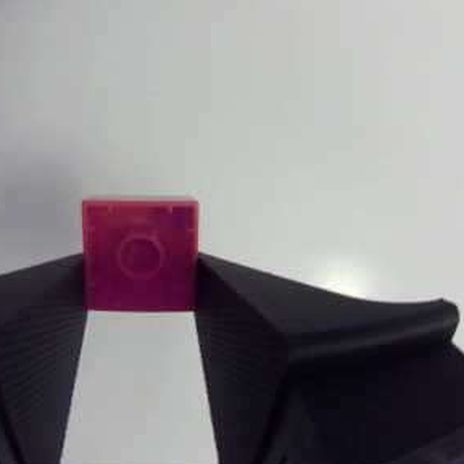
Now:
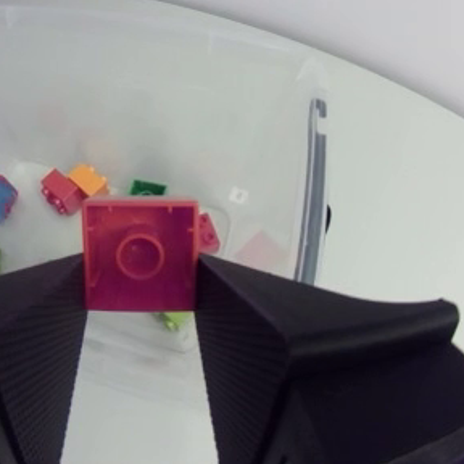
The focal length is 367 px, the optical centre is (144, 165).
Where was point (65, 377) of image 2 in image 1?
on the gripper
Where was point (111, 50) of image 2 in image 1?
out of view
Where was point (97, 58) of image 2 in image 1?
out of view
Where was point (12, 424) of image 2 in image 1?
on the gripper
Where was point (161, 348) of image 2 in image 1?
out of view
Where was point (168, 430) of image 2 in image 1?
[260, 42]
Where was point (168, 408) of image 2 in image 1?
[260, 19]
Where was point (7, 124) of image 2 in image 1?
out of view
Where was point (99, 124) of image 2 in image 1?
out of view
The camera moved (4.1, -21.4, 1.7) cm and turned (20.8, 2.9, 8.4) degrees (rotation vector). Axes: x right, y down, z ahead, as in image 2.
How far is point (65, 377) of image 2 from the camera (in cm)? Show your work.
Same point in image 1: it moves with the camera, so can't triangulate
Depth: about 7.3 cm
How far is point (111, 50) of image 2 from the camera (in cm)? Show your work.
Same point in image 1: out of view, so can't triangulate
Depth: about 22.9 cm
